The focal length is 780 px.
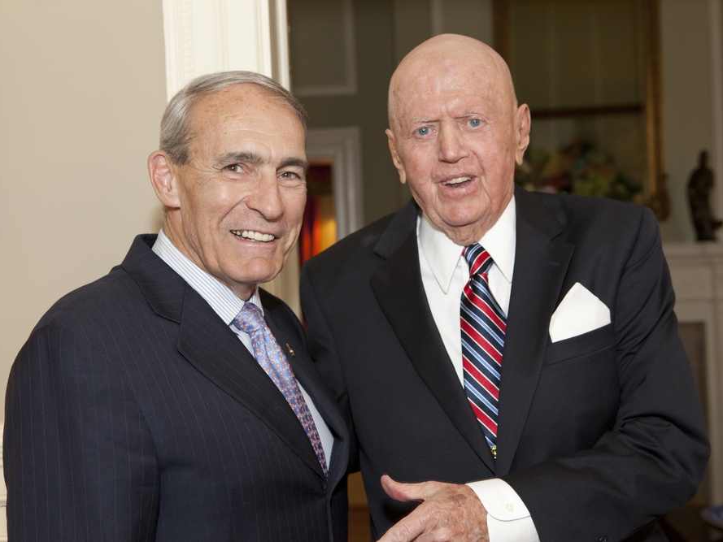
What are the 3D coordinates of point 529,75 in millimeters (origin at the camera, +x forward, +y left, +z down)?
(5803, -1248, -1460)

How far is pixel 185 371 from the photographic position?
1.33 metres

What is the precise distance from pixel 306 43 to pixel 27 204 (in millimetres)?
4882

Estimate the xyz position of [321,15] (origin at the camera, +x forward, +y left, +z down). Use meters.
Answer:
(6.45, 0.33, -2.12)

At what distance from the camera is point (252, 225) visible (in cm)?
147

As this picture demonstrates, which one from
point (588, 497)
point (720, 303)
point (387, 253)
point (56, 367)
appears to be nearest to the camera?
point (56, 367)

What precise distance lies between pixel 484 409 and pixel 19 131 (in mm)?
1291

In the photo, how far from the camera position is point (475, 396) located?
1.61 m

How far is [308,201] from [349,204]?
156cm

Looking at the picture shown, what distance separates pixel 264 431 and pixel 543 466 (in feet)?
1.76

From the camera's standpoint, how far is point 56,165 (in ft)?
6.25

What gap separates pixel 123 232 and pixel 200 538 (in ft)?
2.97

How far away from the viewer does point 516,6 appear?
5759mm

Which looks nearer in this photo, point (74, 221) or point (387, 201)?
point (74, 221)

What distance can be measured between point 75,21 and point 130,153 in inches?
13.6

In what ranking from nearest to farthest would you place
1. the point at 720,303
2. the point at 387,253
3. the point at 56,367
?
the point at 56,367
the point at 387,253
the point at 720,303

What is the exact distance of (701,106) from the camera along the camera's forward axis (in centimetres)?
565

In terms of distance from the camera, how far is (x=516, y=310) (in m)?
1.61

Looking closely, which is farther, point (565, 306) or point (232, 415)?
point (565, 306)

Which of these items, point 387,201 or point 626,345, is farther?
point 387,201

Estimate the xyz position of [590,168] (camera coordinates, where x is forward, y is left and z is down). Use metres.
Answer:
(5.68, -1.67, -0.75)

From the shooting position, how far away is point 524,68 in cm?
579

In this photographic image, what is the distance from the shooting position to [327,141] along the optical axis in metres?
6.41
